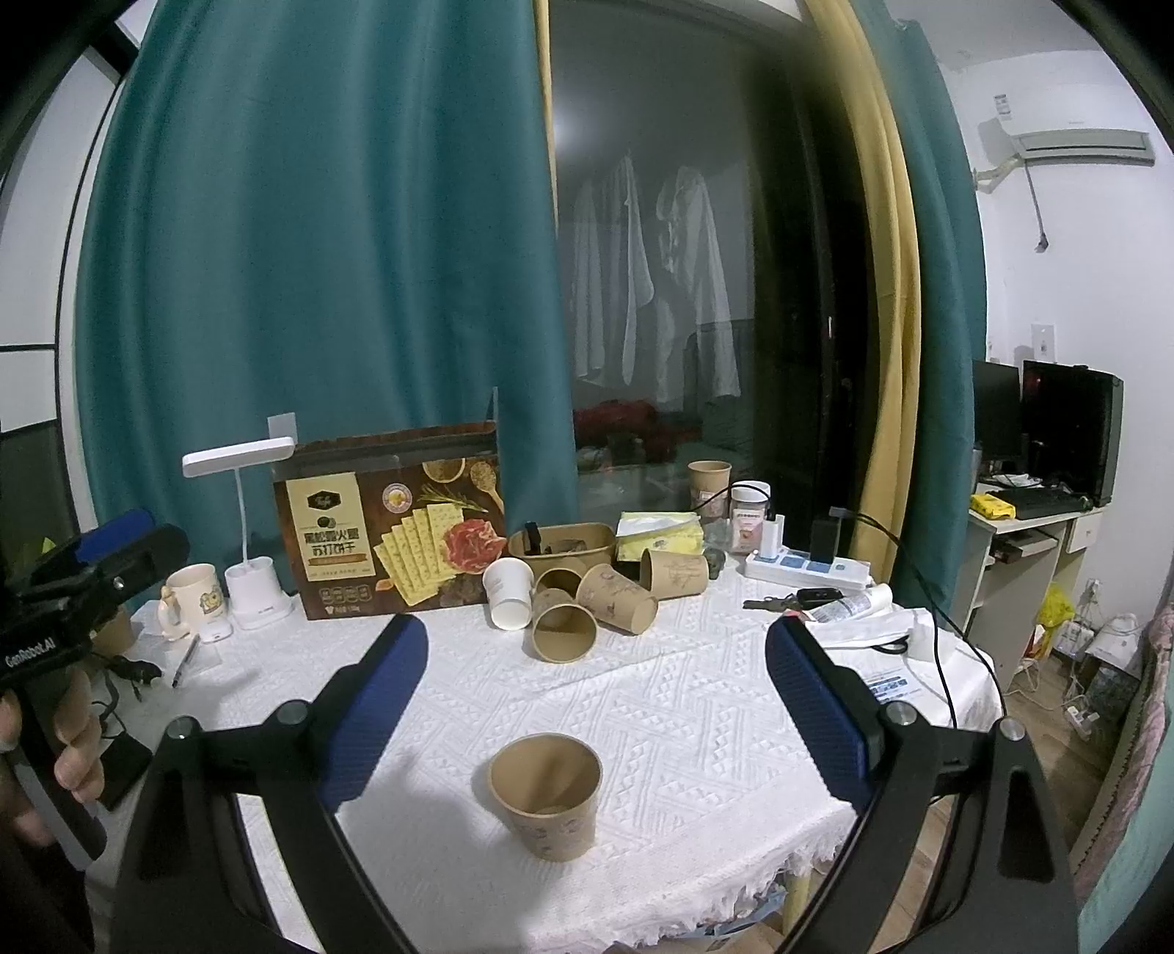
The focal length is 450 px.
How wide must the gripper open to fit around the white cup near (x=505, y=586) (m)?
roughly 0.062 metres
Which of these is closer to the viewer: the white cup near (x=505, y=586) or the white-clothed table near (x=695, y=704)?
the white-clothed table
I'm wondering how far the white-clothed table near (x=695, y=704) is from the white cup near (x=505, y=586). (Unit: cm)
roughly 28.6 centimetres
